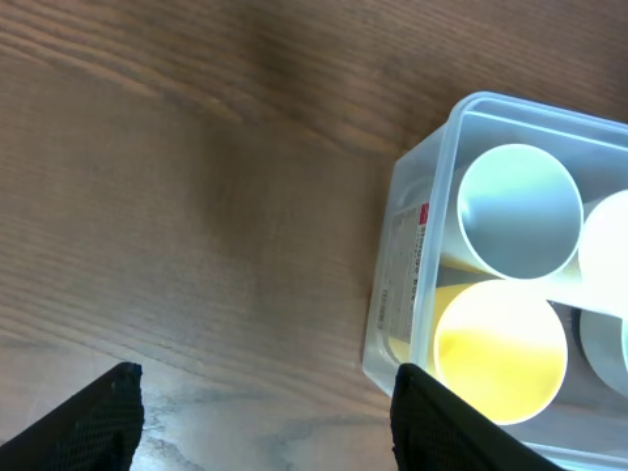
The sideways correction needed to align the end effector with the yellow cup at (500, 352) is 13.8 cm to the right.
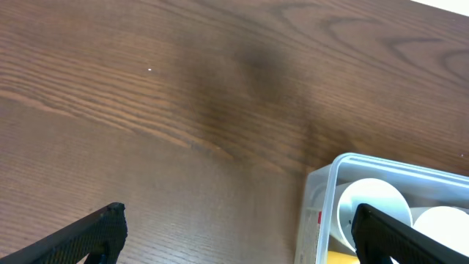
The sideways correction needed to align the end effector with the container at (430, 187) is 20.5 cm to the right.
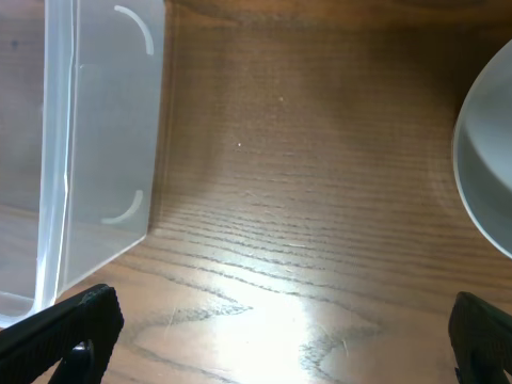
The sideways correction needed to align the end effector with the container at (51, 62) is 9.7 cm to the left.
